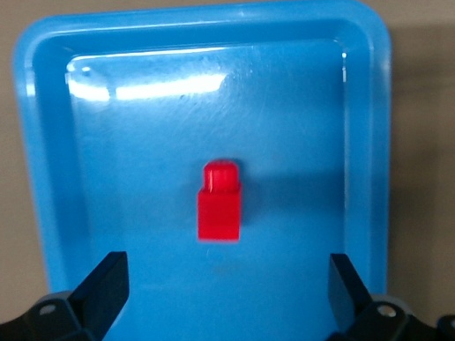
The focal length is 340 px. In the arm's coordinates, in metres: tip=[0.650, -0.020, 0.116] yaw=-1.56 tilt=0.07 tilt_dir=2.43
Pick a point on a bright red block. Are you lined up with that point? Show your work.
Bright red block: pixel (220, 203)
Going straight down, the gripper lands at: (240, 214)
Error right in the image ~ -0.015 m
Error up in the image ~ 0.009 m
Image right, in the arm's axes = (cos(yaw), sin(yaw)) = (cos(-1.56), sin(-1.56)) = (0.011, -1.000)
Image up, in the arm's axes = (-sin(yaw), cos(yaw)) = (1.000, 0.011)
Move = error right * image right + error up * image up = -0.015 * (0.011, -1.000) + 0.009 * (1.000, 0.011) = (0.009, 0.015) m
New position = tip + move = (0.650, -0.020) + (0.009, 0.015) = (0.659, -0.005) m
Length of the move = sqrt(0.009**2 + 0.015**2) = 0.017 m
Lined up (within 0.02 m)? 0.017 < 0.02, so yes
